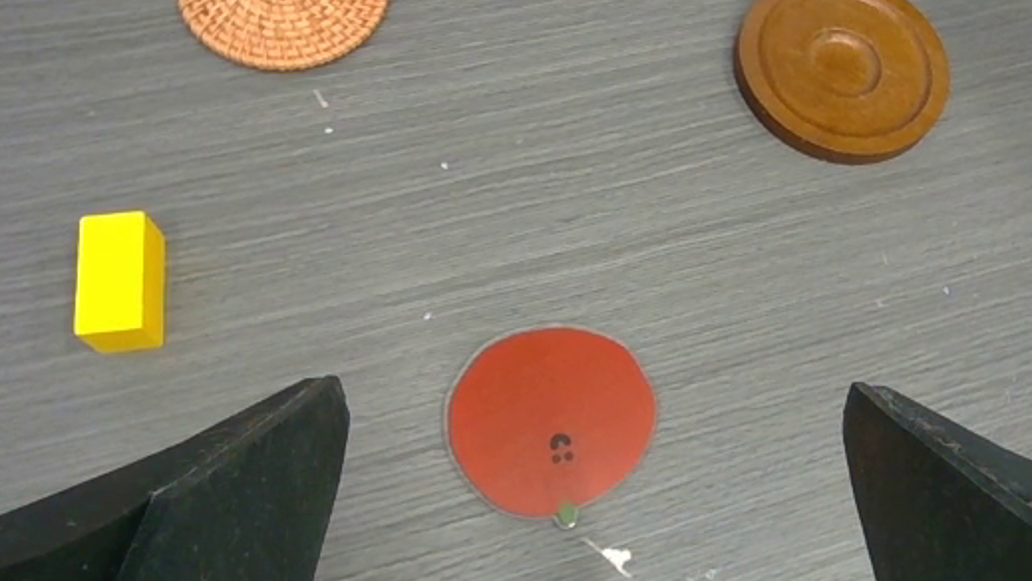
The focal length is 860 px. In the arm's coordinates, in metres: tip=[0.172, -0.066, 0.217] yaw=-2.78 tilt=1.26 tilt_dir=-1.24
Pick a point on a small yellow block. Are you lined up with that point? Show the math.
Small yellow block: at (120, 281)
Where the gripper would land if it went straight down: (540, 533)
Error right in the image ≈ -0.167 m
Error up in the image ≈ 0.089 m
Image right, in the arm's axes = (cos(yaw), sin(yaw)) = (cos(-2.78), sin(-2.78)) = (-0.935, -0.354)
Image up, in the arm's axes = (-sin(yaw), cos(yaw)) = (0.354, -0.935)
Move = error right × image right + error up × image up = -0.167 × (-0.935, -0.354) + 0.089 × (0.354, -0.935) = (0.188, -0.024) m
Goal = tip + move = (0.172, -0.066) + (0.188, -0.024) = (0.360, -0.090) m
Length of the move = √(0.188² + (-0.024)²) = 0.190 m
Lined up (within 0.02 m)? 0.190 ≥ 0.02, so no
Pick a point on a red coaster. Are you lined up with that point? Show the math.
Red coaster: at (549, 422)
Where the gripper would land if it went straight down: (540, 533)
Error right in the image ≈ 0.003 m
Error up in the image ≈ 0.044 m
Image right, in the arm's axes = (cos(yaw), sin(yaw)) = (cos(-2.78), sin(-2.78)) = (-0.935, -0.354)
Image up, in the arm's axes = (-sin(yaw), cos(yaw)) = (0.354, -0.935)
Move = error right × image right + error up × image up = 0.003 × (-0.935, -0.354) + 0.044 × (0.354, -0.935) = (0.013, -0.042) m
Goal = tip + move = (0.172, -0.066) + (0.013, -0.042) = (0.185, -0.108) m
Length of the move = √(0.013² + (-0.042)²) = 0.044 m
Lined up (within 0.02 m)? 0.044 ≥ 0.02, so no
